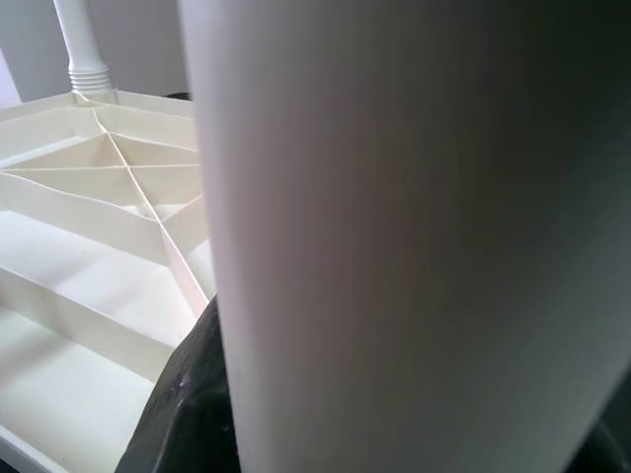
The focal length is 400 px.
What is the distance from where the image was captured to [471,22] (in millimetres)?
38

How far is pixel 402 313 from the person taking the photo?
0.162ft

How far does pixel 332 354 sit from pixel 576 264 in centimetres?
3.2

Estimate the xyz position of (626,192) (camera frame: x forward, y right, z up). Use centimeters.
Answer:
(4.2, 3.3, 0.4)

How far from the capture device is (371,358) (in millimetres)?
53

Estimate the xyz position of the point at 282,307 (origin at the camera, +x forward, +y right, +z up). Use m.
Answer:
(0.053, -0.004, -0.010)

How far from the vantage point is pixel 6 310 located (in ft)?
0.677

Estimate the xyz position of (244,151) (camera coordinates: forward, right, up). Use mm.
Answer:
(46, -8, 9)

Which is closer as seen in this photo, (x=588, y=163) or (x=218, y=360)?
(x=588, y=163)

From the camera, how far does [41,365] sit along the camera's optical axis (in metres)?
0.177

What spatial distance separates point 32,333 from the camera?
0.194 m

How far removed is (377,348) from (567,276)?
0.96 inches

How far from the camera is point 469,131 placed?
0.042 meters

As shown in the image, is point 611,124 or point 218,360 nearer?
point 611,124

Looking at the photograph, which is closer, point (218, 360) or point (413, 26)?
point (413, 26)

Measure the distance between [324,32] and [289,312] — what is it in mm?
34

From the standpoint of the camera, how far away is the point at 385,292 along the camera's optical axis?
0.049 m

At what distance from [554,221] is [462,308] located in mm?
14

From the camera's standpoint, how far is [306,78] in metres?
0.043
